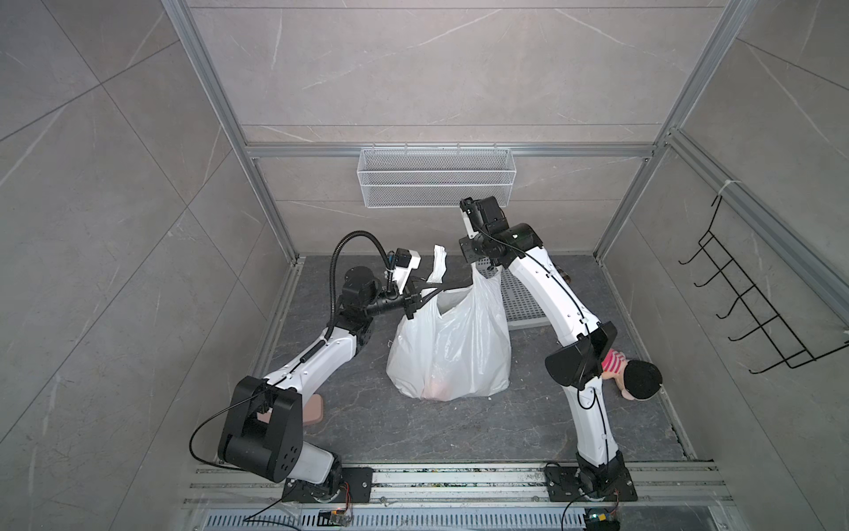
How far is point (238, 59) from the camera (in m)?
0.770
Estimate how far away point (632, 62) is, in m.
0.785
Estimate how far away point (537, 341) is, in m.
1.003
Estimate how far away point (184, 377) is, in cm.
74.3
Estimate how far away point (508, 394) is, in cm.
89.2
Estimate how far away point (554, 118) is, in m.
0.883
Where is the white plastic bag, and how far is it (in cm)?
(454, 344), 82.0 cm
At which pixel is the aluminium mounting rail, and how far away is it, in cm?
(210, 486), 76.4 cm
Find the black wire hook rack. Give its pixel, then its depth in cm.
(794, 354), 59.5 cm
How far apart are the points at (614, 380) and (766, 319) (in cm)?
36.0
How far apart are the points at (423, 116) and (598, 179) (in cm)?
59.0
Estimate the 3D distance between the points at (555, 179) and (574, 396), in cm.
69.8
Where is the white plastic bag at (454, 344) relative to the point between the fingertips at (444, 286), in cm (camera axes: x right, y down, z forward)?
2.9, 14.8, 8.0
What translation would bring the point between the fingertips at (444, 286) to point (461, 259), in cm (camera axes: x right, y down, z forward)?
4.4, -6.5, 5.0
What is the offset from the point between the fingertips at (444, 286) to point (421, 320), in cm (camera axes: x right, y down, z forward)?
-5.4, 8.1, 2.2
